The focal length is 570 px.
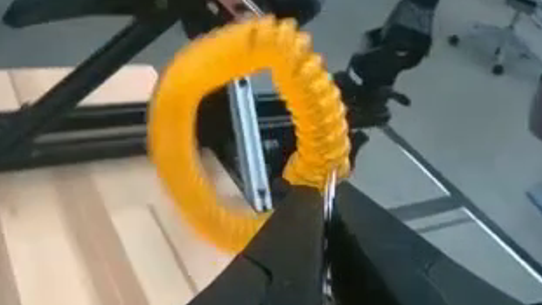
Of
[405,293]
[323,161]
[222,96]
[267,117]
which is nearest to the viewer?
[405,293]

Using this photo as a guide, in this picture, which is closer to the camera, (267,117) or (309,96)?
(309,96)

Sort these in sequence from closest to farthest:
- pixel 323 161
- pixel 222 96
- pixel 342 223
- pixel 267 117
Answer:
1. pixel 342 223
2. pixel 323 161
3. pixel 222 96
4. pixel 267 117

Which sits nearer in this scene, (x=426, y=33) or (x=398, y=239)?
(x=398, y=239)

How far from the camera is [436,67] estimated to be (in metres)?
3.436

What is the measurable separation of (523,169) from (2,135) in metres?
2.574

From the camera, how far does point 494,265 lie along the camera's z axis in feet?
6.677

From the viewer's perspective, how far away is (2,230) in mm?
484

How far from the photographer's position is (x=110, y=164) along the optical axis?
23.14 inches

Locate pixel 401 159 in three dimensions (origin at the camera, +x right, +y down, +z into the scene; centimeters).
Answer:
(57.2, 2.7, 248.2)

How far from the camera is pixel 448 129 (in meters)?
2.807

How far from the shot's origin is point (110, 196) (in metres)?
0.552

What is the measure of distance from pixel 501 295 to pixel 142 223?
492 mm

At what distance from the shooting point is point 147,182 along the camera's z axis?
58.1 cm

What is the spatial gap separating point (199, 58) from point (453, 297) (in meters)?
0.064

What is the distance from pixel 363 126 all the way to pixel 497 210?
1.773m

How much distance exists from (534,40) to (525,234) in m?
2.067

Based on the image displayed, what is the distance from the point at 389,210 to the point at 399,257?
7.004 feet

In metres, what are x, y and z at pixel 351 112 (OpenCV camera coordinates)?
(0.111, -0.056, 0.779)

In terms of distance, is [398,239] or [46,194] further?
[46,194]

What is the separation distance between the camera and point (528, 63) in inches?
149.67

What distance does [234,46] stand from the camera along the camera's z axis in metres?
0.104

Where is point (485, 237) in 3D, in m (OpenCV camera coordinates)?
(0.812, 0.320, 2.160)
